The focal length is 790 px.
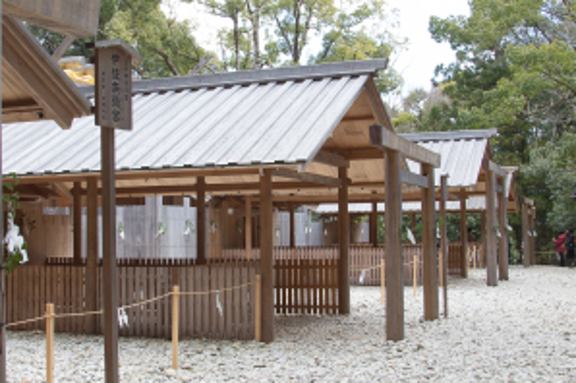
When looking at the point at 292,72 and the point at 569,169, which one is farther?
the point at 569,169

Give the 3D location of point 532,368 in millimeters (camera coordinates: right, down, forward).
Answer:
(2709, 1969, 9063)

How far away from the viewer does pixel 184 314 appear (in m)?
11.6

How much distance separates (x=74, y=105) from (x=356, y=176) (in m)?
12.0

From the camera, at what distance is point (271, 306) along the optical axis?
1108 cm

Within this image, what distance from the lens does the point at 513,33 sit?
37110 millimetres

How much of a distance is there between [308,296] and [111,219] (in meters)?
10.1

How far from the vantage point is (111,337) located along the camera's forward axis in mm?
4558

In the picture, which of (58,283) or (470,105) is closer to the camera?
(58,283)

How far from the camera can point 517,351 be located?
33.8ft

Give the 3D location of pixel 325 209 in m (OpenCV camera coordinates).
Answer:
(1.45, 0.72, 31.30)

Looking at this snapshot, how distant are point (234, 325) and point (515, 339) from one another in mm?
3914

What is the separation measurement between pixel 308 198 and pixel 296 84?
962 cm

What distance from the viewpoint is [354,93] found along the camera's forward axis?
38.2 feet

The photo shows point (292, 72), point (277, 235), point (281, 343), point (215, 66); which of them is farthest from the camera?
point (215, 66)

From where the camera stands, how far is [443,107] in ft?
117

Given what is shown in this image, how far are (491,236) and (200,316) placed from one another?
1115 cm

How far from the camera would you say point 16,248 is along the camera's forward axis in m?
9.16

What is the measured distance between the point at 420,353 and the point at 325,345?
1.29 meters

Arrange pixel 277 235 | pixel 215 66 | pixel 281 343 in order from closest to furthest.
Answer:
pixel 281 343 < pixel 277 235 < pixel 215 66

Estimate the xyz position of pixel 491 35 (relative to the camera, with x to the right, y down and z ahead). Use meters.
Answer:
(7.49, -5.76, 29.70)

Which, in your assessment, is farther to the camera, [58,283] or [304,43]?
[304,43]

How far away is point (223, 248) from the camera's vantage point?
75.9ft
